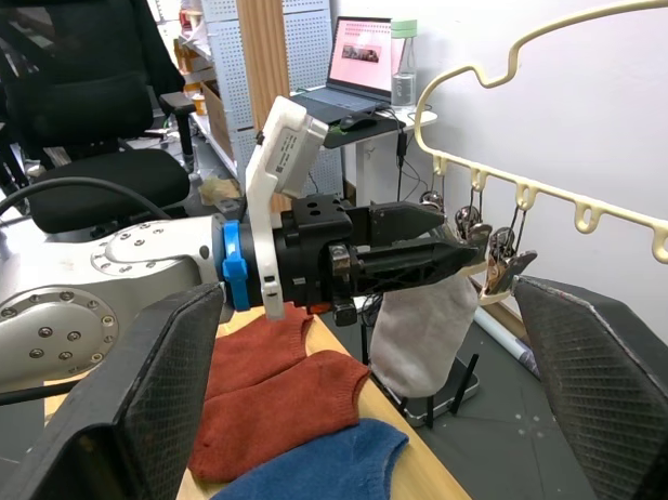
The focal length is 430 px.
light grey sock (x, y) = column 424, row 329
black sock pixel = Can't see any black sock
